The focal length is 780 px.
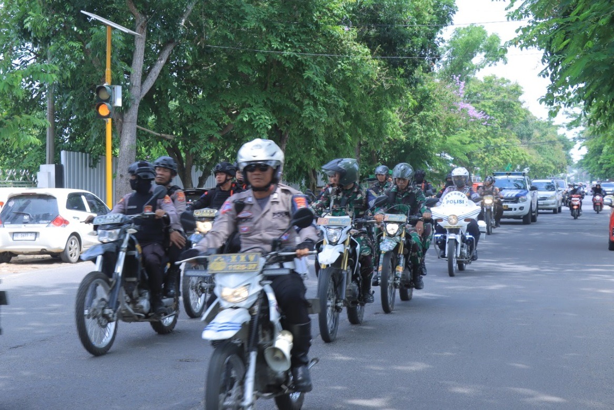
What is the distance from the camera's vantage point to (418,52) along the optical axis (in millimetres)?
33281

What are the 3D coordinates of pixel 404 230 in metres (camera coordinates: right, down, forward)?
(1.20, 0.32, 9.63)

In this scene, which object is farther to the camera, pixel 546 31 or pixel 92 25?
pixel 92 25

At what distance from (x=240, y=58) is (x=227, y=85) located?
4.96ft

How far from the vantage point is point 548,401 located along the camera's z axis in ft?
18.2

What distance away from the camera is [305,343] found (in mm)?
4914

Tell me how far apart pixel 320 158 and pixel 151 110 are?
7319 mm

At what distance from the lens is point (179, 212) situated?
26.9 ft

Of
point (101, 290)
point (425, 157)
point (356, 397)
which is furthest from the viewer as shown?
point (425, 157)

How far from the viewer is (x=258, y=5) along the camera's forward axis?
2659cm

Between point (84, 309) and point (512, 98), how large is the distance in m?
77.6

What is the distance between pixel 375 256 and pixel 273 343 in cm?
475

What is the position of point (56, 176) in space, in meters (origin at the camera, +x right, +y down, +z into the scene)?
(-7.17, -0.83, 22.38)

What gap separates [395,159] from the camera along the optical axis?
4144 cm

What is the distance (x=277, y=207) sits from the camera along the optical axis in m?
5.14

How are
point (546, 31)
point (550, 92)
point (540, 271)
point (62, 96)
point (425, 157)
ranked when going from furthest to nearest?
point (425, 157)
point (62, 96)
point (550, 92)
point (540, 271)
point (546, 31)

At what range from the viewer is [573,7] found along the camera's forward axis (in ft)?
25.6

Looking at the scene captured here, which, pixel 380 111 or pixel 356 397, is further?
pixel 380 111

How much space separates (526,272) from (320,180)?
86.7 ft

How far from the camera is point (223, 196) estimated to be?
441 inches

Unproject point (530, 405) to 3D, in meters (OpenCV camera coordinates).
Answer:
(1.55, 1.39, 5.46)

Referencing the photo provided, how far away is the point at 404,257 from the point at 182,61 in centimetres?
1786

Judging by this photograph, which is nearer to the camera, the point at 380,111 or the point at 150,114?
the point at 150,114
